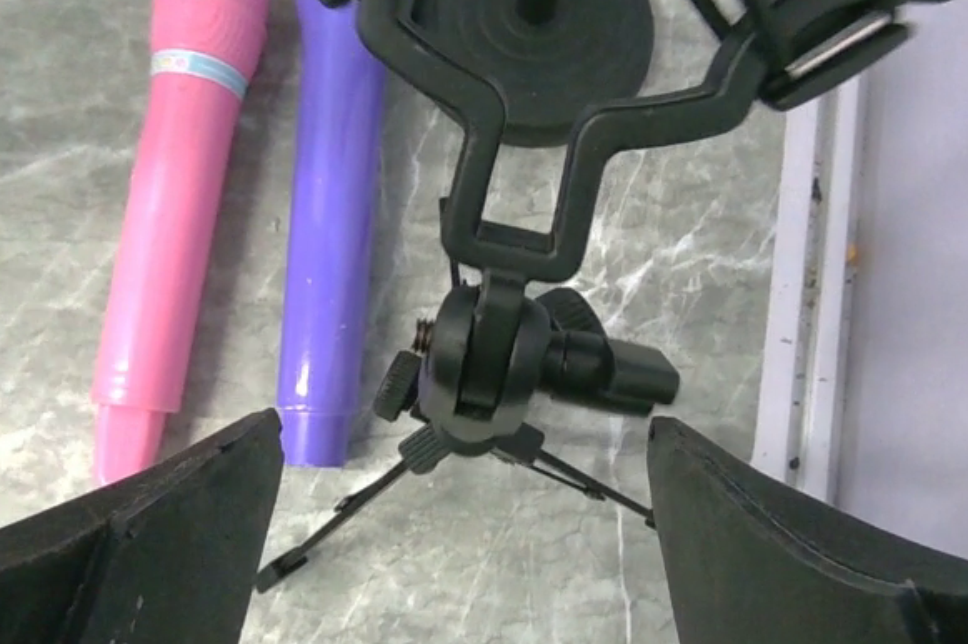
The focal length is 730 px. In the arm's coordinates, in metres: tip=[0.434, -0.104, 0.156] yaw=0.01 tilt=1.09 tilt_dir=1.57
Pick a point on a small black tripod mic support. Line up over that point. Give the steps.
Small black tripod mic support: pixel (500, 363)
Going straight down, the gripper lands at: (460, 431)
Offset right in the picture ≈ 0.007 m
Offset up in the picture ≈ 0.006 m
Picture right, in the arm's axes = (cos(yaw), sin(yaw)) = (cos(0.01), sin(0.01)) = (1.000, 0.010)
Picture up, in the arm's axes = (-sin(yaw), cos(yaw)) = (-0.010, 1.000)
Move = offset right · picture right + offset up · picture up = 0.007 · (1.000, 0.010) + 0.006 · (-0.010, 1.000) = (0.007, 0.006) m
Target = tip + move = (0.434, -0.104) + (0.007, 0.006) = (0.441, -0.098) m
Length of the move = √(0.007² + 0.006²) = 0.009 m
Lined up before the move (within 0.02 m)? 0.009 < 0.02, so yes
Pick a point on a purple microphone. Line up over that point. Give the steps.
Purple microphone: pixel (332, 228)
Going straight down, the gripper lands at: (460, 431)
Offset right in the picture ≈ -0.051 m
Offset up in the picture ≈ 0.089 m
Picture right, in the arm's axes = (cos(yaw), sin(yaw)) = (cos(0.01), sin(0.01)) = (1.000, 0.010)
Picture up, in the arm's axes = (-sin(yaw), cos(yaw)) = (-0.010, 1.000)
Move = offset right · picture right + offset up · picture up = -0.051 · (1.000, 0.010) + 0.089 · (-0.010, 1.000) = (-0.052, 0.088) m
Target = tip + move = (0.434, -0.104) + (-0.052, 0.088) = (0.382, -0.016) m
Length of the move = √((-0.052)² + 0.088²) = 0.102 m
Lined up before the move (within 0.02 m)? 0.102 ≥ 0.02, so no
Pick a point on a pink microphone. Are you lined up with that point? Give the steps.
Pink microphone: pixel (177, 228)
Going straight down, the gripper lands at: (460, 431)
Offset right in the picture ≈ -0.111 m
Offset up in the picture ≈ 0.088 m
Picture right, in the arm's axes = (cos(yaw), sin(yaw)) = (cos(0.01), sin(0.01)) = (1.000, 0.010)
Picture up, in the arm's axes = (-sin(yaw), cos(yaw)) = (-0.010, 1.000)
Move = offset right · picture right + offset up · picture up = -0.111 · (1.000, 0.010) + 0.088 · (-0.010, 1.000) = (-0.112, 0.087) m
Target = tip + move = (0.434, -0.104) + (-0.112, 0.087) = (0.322, -0.017) m
Length of the move = √((-0.112)² + 0.087²) = 0.142 m
Lined up (within 0.02 m)? 0.142 ≥ 0.02, so no
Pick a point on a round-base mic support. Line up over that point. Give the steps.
Round-base mic support: pixel (535, 14)
Going straight down, the gripper lands at: (460, 431)
Offset right in the picture ≈ 0.029 m
Offset up in the picture ≈ 0.190 m
Picture right, in the arm's axes = (cos(yaw), sin(yaw)) = (cos(0.01), sin(0.01)) = (1.000, 0.010)
Picture up, in the arm's axes = (-sin(yaw), cos(yaw)) = (-0.010, 1.000)
Move = offset right · picture right + offset up · picture up = 0.029 · (1.000, 0.010) + 0.190 · (-0.010, 1.000) = (0.027, 0.190) m
Target = tip + move = (0.434, -0.104) + (0.027, 0.190) = (0.461, 0.086) m
Length of the move = √(0.027² + 0.190²) = 0.192 m
Lined up before the move (within 0.02 m)? 0.192 ≥ 0.02, so no
